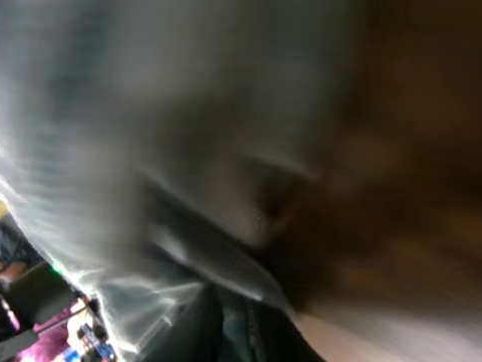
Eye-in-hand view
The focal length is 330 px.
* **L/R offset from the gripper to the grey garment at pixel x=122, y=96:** left 28 mm
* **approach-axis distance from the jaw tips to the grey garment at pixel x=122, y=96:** 11 mm
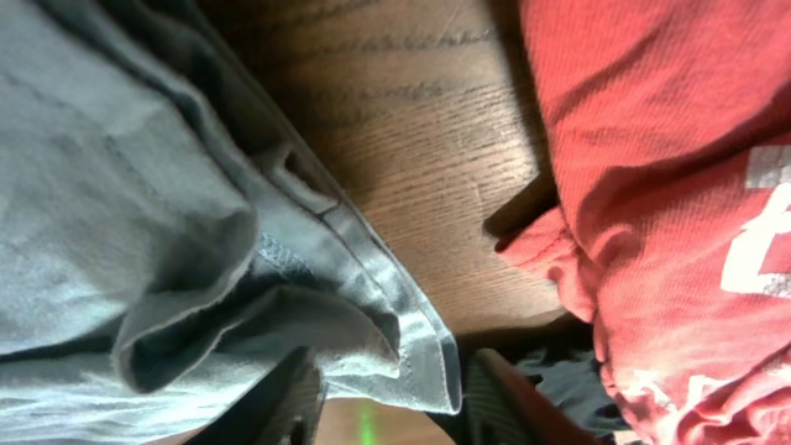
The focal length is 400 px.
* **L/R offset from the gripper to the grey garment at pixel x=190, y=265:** left 43 mm
